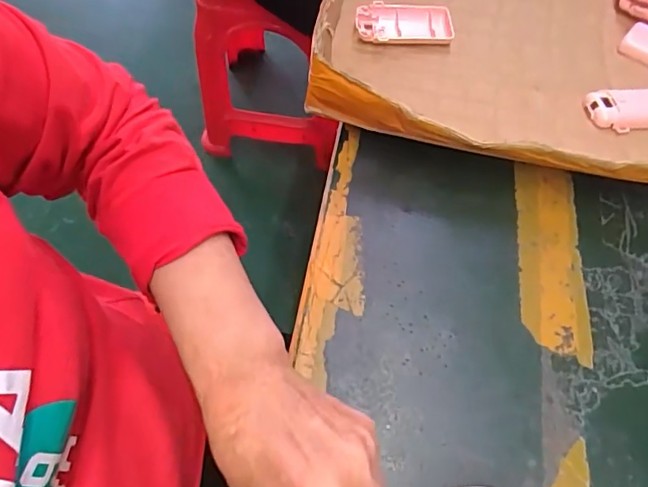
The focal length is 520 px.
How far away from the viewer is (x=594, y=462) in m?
0.341

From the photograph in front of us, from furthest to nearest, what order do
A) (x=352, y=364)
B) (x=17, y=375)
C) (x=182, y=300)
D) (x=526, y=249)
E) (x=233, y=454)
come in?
1. (x=526, y=249)
2. (x=352, y=364)
3. (x=182, y=300)
4. (x=233, y=454)
5. (x=17, y=375)

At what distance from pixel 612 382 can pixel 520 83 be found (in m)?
0.269

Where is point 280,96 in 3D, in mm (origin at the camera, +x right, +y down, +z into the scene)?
(-106, -370, 1287)

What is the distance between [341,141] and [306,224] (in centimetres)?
70.3

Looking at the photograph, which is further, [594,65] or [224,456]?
[594,65]

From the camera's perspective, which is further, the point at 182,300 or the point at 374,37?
the point at 374,37

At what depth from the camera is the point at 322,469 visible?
24.5 cm

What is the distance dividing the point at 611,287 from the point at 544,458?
139 mm

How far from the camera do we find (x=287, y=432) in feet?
0.847

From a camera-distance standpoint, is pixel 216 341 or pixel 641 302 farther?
pixel 641 302

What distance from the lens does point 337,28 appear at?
0.514 m

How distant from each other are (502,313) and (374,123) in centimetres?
17.7

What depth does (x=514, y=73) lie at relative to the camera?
1.557ft

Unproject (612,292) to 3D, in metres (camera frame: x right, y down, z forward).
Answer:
(0.220, 0.036, 0.391)

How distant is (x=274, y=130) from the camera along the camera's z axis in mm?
1158

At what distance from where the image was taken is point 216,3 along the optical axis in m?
0.926

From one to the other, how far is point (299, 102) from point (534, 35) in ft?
2.703

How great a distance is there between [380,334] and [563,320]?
135 mm

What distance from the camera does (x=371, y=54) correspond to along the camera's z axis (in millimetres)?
493

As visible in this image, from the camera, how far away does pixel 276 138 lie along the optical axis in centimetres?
117.2

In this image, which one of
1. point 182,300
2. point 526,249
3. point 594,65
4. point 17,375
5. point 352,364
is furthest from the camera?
point 594,65

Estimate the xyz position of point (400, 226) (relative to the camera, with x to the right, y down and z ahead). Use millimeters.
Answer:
(62, -14, 417)
